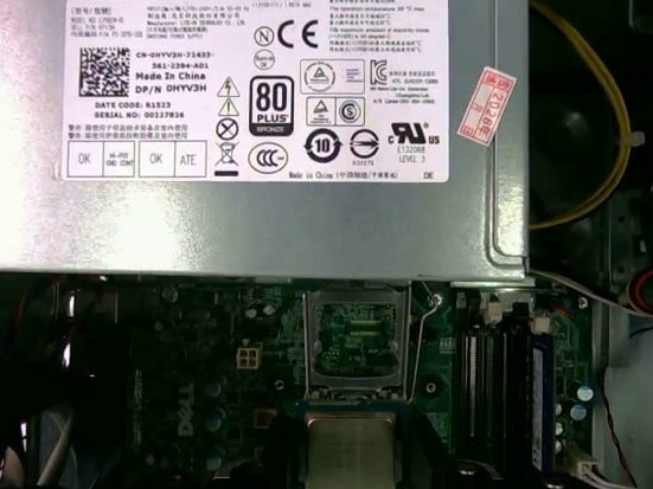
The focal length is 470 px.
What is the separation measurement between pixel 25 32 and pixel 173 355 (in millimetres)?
170

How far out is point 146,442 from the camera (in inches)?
9.14

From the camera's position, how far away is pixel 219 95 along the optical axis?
0.094m

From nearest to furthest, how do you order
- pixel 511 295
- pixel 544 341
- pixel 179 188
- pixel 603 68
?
pixel 179 188
pixel 603 68
pixel 544 341
pixel 511 295

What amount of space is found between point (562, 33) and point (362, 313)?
0.474 feet

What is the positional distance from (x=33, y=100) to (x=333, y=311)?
6.54 inches

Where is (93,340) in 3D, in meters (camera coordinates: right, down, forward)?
(-0.102, 0.042, 0.203)

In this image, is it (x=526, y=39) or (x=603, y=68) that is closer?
(x=526, y=39)

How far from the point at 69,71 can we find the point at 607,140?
253mm

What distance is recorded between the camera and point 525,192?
0.094 metres

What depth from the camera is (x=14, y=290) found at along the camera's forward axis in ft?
0.513

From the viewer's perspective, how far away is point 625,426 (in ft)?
0.792

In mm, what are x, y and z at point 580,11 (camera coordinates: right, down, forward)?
(87, -80, 161)

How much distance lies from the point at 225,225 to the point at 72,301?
0.145 metres

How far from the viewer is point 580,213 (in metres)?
0.186

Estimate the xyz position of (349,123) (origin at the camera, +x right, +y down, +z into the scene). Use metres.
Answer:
(0.005, -0.024, 0.094)

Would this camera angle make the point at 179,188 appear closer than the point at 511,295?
Yes

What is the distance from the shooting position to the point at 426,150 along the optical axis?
94 mm

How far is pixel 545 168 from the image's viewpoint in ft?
0.812

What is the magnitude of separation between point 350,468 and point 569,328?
0.476 ft

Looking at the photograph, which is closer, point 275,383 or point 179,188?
point 179,188

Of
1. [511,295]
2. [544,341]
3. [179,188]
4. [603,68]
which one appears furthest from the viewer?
[511,295]

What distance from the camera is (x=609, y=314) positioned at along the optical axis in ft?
0.784
